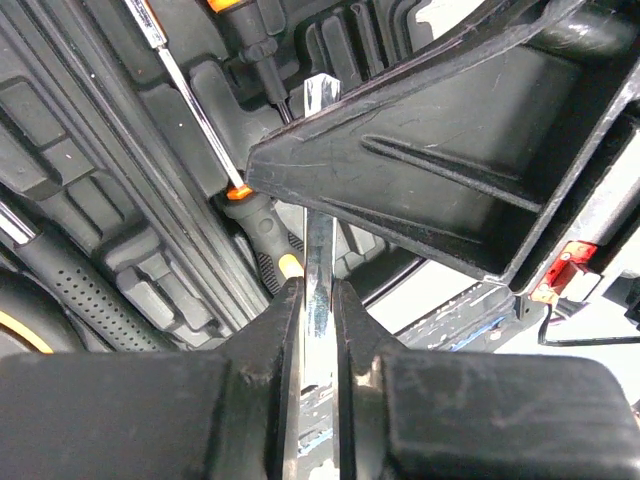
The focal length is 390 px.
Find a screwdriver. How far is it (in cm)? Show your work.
Position in the image: (263, 54)
Edge pixels: (245, 63), (277, 45)
Apparent size = sqrt((277 - 245)**2 + (63 - 45)**2) = 37 px
Real size ~ 1.6 cm
Distance = focal length * real size / apparent size = 390 * 1.6 / 37 = 16.9 cm
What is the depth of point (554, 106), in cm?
9.5
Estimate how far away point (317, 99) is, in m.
0.109
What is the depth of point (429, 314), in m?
0.345
